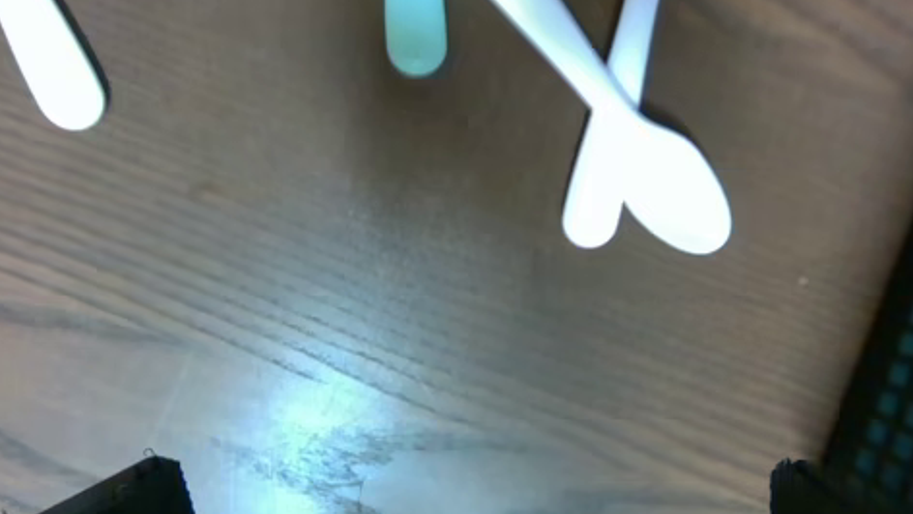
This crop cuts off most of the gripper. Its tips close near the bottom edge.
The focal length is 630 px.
I want to touch the white handle near (33, 33). How should I move, in my own frame, in cm? Use a full sentence. -> 15.6 cm to the left, 5.2 cm up and 16.5 cm forward to get there.
